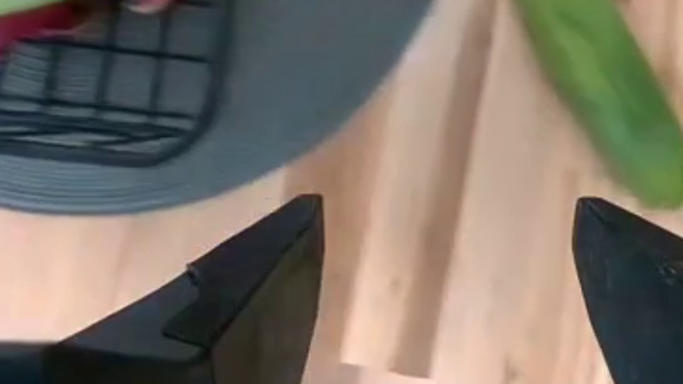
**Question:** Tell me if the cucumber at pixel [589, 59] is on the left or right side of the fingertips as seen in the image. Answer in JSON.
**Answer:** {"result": "right"}

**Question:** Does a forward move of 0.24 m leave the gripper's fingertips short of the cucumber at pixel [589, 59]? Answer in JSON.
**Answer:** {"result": false}

